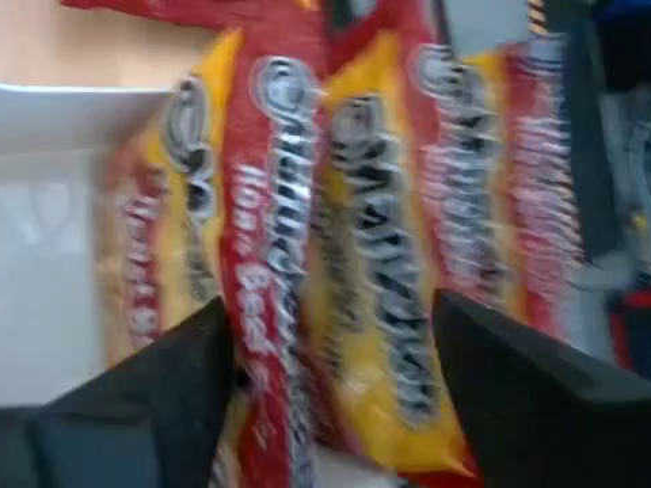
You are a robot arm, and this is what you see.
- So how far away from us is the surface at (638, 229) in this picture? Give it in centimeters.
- Around 233.2 cm.
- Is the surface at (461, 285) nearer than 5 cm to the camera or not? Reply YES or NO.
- NO
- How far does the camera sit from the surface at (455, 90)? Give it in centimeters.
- I'd estimate 12.5 cm.
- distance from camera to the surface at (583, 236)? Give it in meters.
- It's about 2.043 m away.
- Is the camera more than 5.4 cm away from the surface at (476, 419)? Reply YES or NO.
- YES
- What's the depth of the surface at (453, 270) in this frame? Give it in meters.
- It's 0.120 m away.
